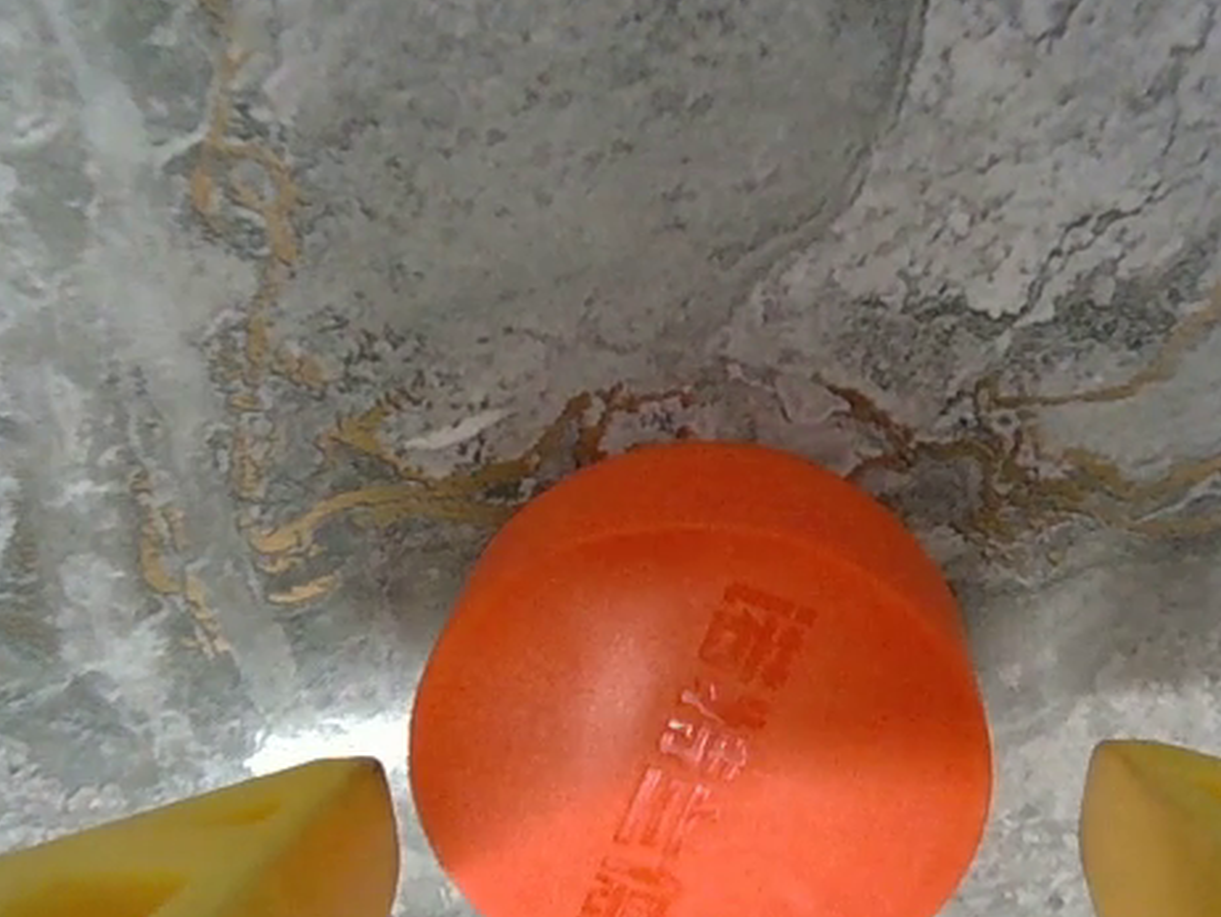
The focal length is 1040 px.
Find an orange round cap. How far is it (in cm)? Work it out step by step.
Position in the image: (704, 765)
Endpoints: (460, 603), (970, 858)
Apparent size = sqrt((970 - 460)^2 + (858 - 603)^2) = 570 px
Physical size: about 4.9 cm
Depth = focal length * physical size / apparent size = 1040 * 4.9 / 570 = 8.9 cm
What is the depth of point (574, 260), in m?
0.092
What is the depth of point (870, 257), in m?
0.091
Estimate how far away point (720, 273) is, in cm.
9.2
